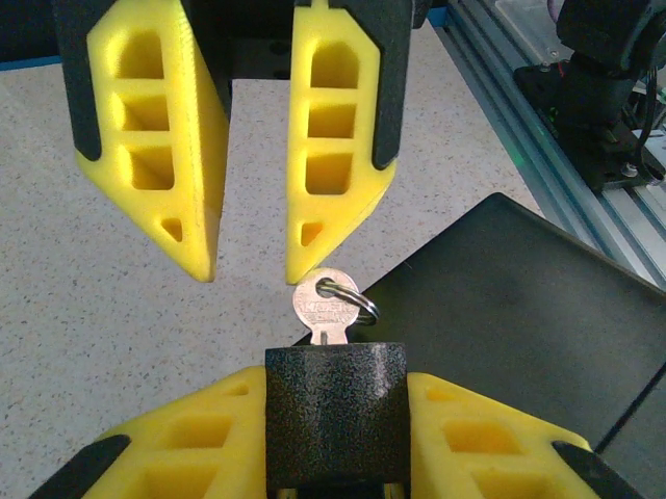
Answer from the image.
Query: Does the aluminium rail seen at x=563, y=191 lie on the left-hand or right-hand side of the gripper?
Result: right
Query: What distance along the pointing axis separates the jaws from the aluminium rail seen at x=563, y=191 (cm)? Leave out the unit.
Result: 30.3
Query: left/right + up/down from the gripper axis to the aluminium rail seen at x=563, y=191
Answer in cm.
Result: 21.3 to the right, then 5.3 down
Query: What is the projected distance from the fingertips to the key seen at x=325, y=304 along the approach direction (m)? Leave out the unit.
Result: 0.014
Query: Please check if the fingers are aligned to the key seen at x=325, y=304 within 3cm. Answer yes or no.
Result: yes
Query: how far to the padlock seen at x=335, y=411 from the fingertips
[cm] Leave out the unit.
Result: 1.1
